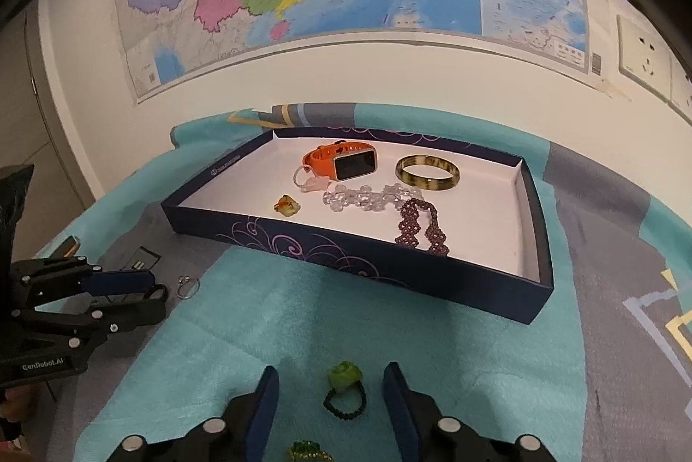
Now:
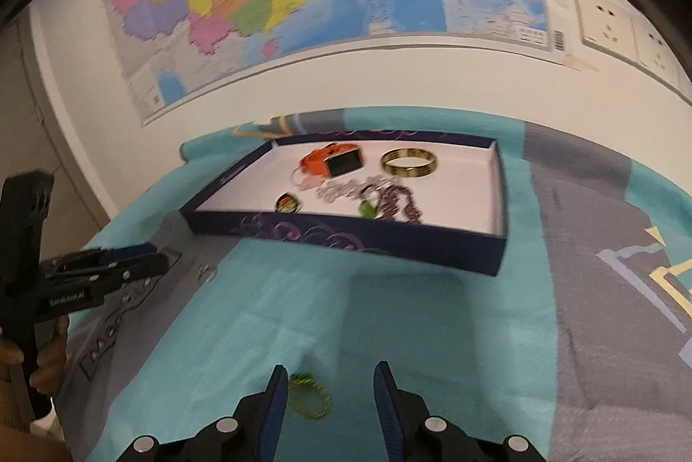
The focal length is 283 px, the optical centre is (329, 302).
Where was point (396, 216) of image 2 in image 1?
[417, 238]
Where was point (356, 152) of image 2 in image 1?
[370, 153]
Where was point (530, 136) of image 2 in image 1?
[554, 157]
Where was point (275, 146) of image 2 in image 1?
[274, 137]
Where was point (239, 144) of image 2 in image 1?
[235, 131]
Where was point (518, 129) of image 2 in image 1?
[543, 148]
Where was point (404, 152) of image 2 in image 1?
[421, 159]
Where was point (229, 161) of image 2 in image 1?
[223, 149]
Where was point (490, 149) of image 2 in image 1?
[516, 168]
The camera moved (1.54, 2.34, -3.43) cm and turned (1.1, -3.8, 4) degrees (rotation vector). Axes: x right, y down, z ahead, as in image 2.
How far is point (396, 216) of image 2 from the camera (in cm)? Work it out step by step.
In image 1: (417, 238)
Lens distortion: small
Corrected for the turn = (417, 238) rotated by (-1.1, 3.8, -4) degrees = (433, 236)
Parallax in x = 433 - 396 = 37 px
Pixels from centre = 433 - 329 = 104 px
Depth = (focal length * move right - pixels from centre * move ahead) / parallax = (283 * 1.54 - 104 * (-3.43)) / 37 = (435.82 - (-356.72)) / 37 = 792.54 / 37 = 21.4 cm
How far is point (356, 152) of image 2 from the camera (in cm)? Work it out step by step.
In image 1: (370, 153)
Lens distortion: too large to triangulate
Depth ≈ 27.1 cm
